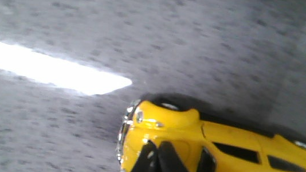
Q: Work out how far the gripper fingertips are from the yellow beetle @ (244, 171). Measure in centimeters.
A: around 3.5 centimeters
